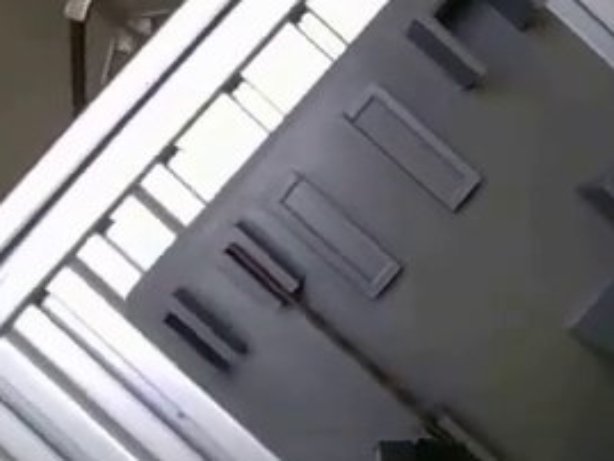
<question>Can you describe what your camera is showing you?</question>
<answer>A tilted, blurry view shows a grey panel with raised rectangular outlines and dark bars, beside a bright white slatted structure, with a thin brownish rod running across the panel.</answer>
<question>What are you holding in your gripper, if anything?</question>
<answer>No held object is clearly visible</answer>
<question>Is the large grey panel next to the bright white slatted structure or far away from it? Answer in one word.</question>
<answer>Next</answer>
<question>Tell me the depth offset from point (590, 231) to point (62, 87). [centimetres] No need to be exact.</question>
<answer>79</answer>
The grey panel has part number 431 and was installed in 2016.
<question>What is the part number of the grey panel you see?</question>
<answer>Part number 431</answer>
